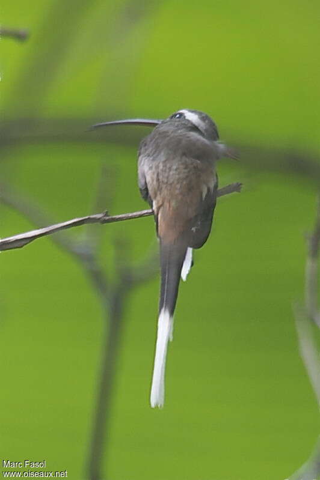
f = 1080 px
How much is the width of the perched bird? about 30 mm
How far into the scene is the perched bird, counting from the camera? about 448 mm
